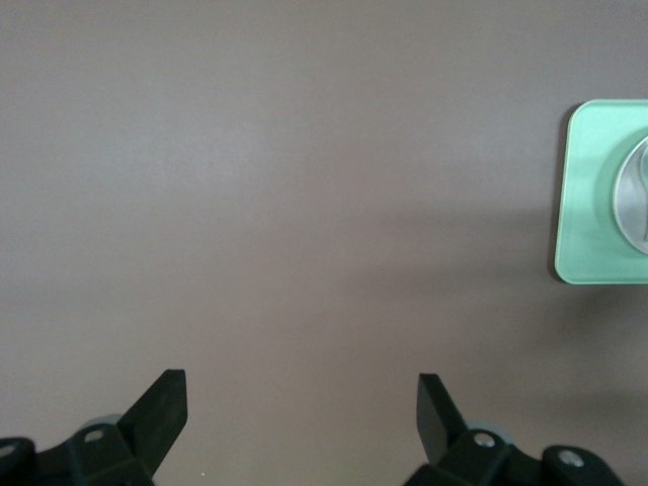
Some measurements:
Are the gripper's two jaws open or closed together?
The two jaws are open, with a wide gap between them.
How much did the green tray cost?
The photo can't show its price.
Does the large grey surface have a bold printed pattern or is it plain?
Plain, with soft shadows.
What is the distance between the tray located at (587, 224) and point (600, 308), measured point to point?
138 mm
